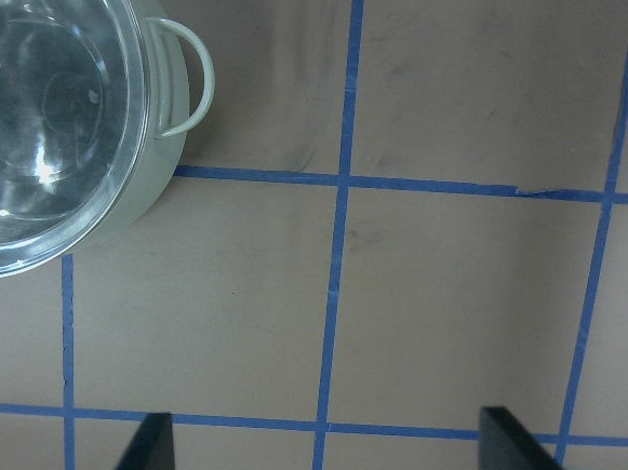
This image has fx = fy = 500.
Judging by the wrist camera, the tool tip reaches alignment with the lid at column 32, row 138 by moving up.
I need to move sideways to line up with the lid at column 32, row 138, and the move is 21.0 cm left.
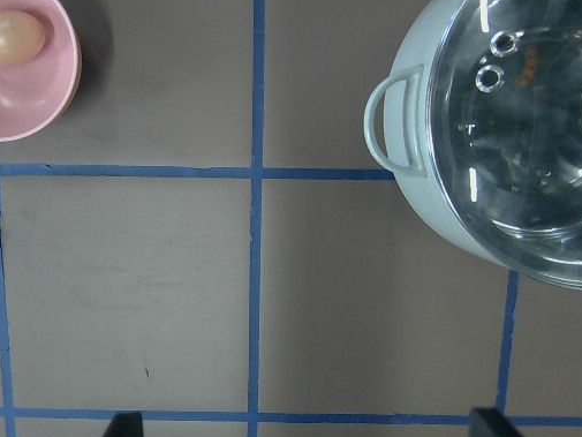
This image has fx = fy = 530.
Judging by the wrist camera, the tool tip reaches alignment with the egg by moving up.
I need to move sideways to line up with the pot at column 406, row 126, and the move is 8.7 cm right.
